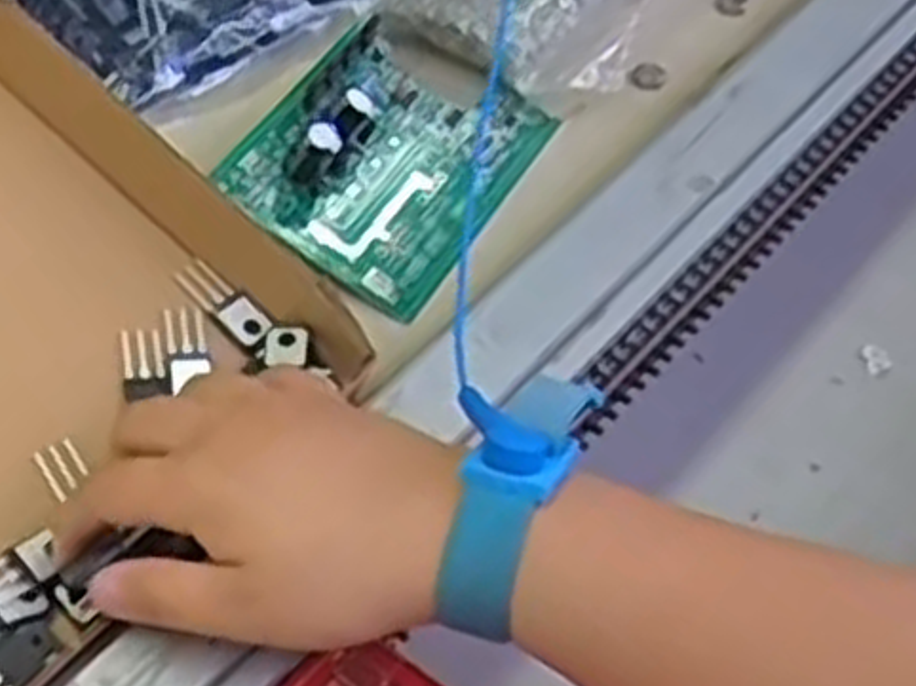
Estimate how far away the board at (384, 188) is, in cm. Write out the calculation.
Edges: (517, 96), (363, 304)
True size ≈ 10.2 cm
Size in the image = √((517 − 363)² + (304 − 96)²) = 259 px
Focal length ≈ 1450 px
Depth = focal length × true size ÷ size in the image = 1450 × 10.2 ÷ 259 = 57.1 cm
